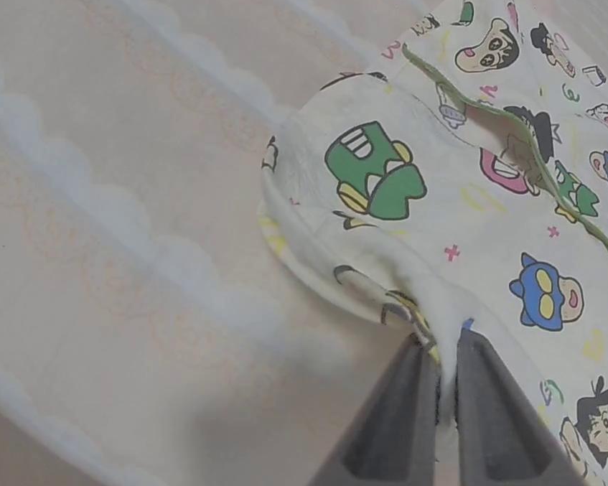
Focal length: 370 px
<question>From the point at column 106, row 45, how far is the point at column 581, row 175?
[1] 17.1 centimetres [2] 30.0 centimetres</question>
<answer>[2] 30.0 centimetres</answer>
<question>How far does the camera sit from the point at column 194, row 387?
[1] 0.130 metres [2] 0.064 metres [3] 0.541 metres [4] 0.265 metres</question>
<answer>[1] 0.130 metres</answer>
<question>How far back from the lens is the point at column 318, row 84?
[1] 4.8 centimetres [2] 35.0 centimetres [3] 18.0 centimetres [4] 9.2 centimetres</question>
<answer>[3] 18.0 centimetres</answer>
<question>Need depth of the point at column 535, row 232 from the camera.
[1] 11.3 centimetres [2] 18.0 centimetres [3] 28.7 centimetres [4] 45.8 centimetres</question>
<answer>[2] 18.0 centimetres</answer>
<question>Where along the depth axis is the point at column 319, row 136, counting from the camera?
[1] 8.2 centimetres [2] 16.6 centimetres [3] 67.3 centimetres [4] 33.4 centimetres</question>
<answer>[2] 16.6 centimetres</answer>
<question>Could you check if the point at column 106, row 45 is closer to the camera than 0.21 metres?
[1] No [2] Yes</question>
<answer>[2] Yes</answer>
